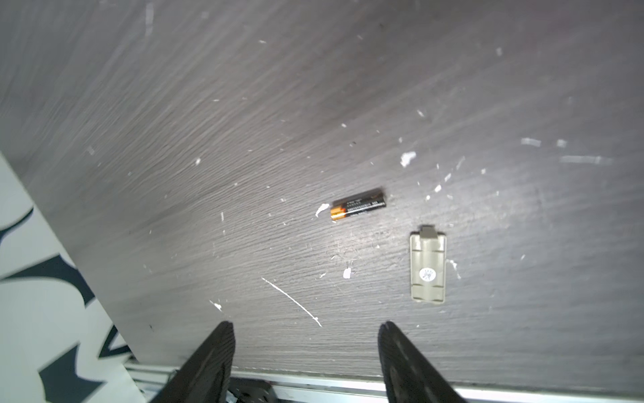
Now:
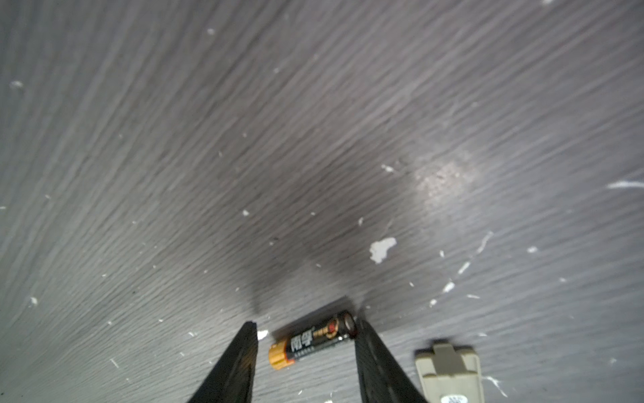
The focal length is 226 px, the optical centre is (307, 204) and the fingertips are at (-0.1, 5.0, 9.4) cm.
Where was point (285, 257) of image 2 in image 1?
[356, 155]
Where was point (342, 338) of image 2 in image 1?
[380, 205]
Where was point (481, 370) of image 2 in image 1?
[446, 253]
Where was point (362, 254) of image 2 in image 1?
[396, 159]
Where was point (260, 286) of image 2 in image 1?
[335, 172]
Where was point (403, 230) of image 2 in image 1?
[420, 148]
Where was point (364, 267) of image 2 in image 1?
[395, 168]
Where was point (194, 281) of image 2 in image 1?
[299, 162]
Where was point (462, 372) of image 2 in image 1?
[436, 251]
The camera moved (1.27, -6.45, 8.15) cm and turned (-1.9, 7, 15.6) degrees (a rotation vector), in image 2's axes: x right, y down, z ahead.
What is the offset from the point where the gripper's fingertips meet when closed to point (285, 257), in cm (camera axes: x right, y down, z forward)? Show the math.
In image 1: (356, 155)
Lens distortion: small
Corrected for the turn = (356, 155) rotated by (1.9, -7, -15.6) degrees = (313, 140)
Disparity in y = 140 - 257 = -117 px
Pixels from centre = 140 - 204 = -64 px
Depth = (focal length * move down - pixels from centre * move ahead) / disparity = (226 * (-6.45) - (-64) * 8.15) / (-117) = (-1457.7 - (-521.6)) / (-117) = -936.1 / (-117) = 8.0 cm
Right of the camera = (x - centre x) * depth / focal length = (285 - 307) * 8.0 / 226 = -0.8 cm
Down from the camera = (y - centre y) * depth / focal length = (257 - 204) * 8.0 / 226 = 1.9 cm
From the fingertips = (right, down, depth) - fingertips = (-0.8, 1.9, 8.0) - (-0.1, 5.0, 9.4) = (-0.7, -3.1, -1.4) cm
If I closed now, would that point be between the fingertips? no
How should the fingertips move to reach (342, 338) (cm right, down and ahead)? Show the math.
In image 1: (380, 205)
Lens distortion: small
Corrected for the turn = (380, 205) rotated by (1.9, -7, -15.6) degrees = (348, 182)
Disparity in y = 182 - 338 = -156 px
Pixels from centre = 182 - 204 = -22 px
Depth = (focal length * move down - pixels from centre * move ahead) / disparity = (226 * (-6.45) - (-22) * 8.15) / (-156) = (-1457.7 - (-179.3)) / (-156) = -1278.4 / (-156) = 8.2 cm
Right of the camera ≈ 1.3 cm
Down from the camera ≈ 4.6 cm
From the fingertips = (right, down, depth) - fingertips = (1.3, 4.6, 8.2) - (-0.1, 5.0, 9.4) = (1.4, -0.4, -1.2) cm
If I closed now, would that point be between the fingertips? yes
